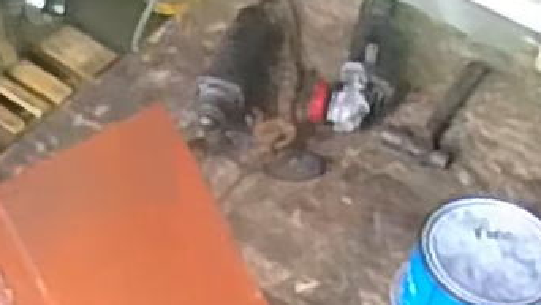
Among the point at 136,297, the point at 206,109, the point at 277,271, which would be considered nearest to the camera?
the point at 136,297

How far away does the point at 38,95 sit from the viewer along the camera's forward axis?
1851 millimetres

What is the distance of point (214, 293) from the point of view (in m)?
0.382

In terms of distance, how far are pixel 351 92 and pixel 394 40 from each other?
16.2cm

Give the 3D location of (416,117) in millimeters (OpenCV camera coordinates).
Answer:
(198, -46, 1423)

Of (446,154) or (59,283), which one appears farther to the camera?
(446,154)

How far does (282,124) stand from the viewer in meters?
1.283

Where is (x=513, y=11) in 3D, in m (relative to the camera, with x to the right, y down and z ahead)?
(0.422, -0.244, 1.852)

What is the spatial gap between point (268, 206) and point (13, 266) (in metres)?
0.885

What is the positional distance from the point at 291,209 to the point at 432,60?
0.362 meters

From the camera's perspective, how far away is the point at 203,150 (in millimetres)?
1292

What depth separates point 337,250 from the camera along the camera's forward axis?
1.230 metres

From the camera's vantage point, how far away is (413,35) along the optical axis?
58.57 inches

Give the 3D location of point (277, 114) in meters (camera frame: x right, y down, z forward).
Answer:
(0.009, -0.048, 1.322)

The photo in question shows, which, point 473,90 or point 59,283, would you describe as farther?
point 473,90

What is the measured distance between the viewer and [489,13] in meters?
1.916

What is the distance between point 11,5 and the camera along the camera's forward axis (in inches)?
71.62

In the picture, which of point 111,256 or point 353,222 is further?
point 353,222

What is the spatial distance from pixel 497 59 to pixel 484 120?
13.1 cm

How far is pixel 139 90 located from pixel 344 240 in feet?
1.118

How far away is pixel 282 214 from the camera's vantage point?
1.256 metres

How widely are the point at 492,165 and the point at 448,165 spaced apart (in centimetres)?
7.1

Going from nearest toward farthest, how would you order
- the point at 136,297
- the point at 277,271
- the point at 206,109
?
the point at 136,297 < the point at 277,271 < the point at 206,109
